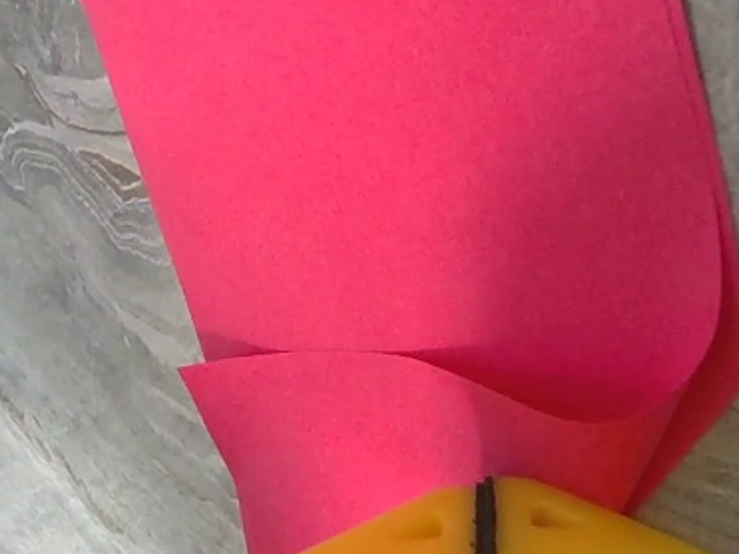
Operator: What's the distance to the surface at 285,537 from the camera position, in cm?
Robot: 13.7
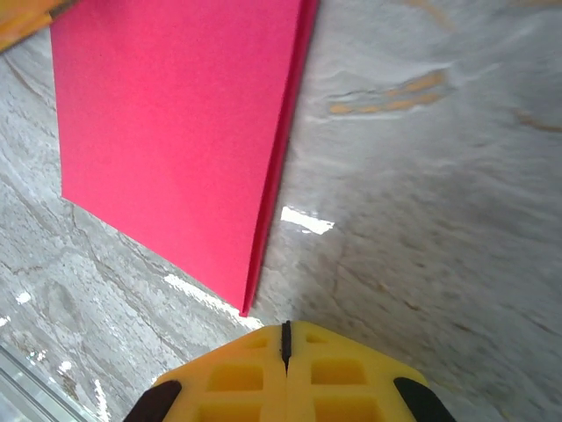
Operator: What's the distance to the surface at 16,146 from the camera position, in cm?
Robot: 14.6
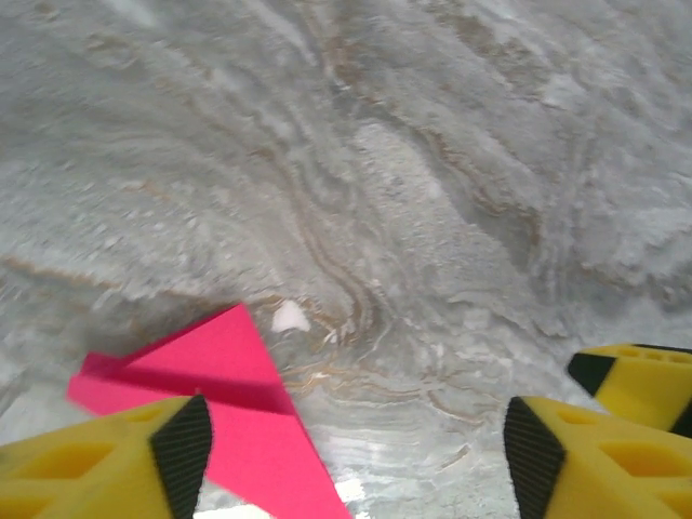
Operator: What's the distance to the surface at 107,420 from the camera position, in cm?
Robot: 7.7
